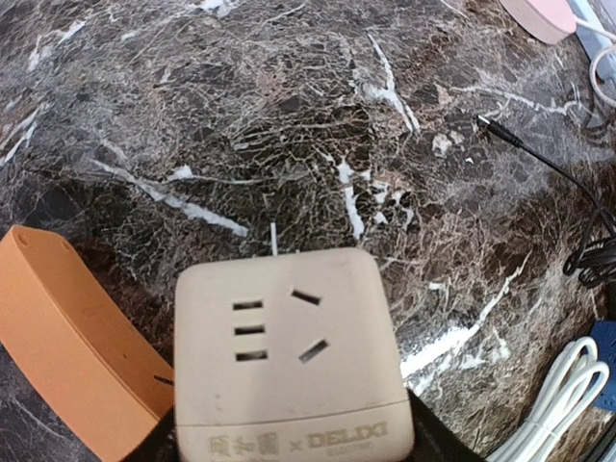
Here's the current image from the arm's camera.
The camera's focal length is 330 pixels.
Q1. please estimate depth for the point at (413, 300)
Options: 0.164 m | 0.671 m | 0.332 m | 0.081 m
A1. 0.164 m

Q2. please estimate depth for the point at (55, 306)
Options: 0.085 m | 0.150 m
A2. 0.085 m

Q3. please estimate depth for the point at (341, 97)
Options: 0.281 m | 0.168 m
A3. 0.168 m

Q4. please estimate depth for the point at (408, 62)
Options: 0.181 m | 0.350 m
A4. 0.181 m

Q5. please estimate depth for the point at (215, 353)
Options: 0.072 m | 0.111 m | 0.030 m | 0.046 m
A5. 0.072 m

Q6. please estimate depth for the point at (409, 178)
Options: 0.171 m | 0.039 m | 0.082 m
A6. 0.171 m

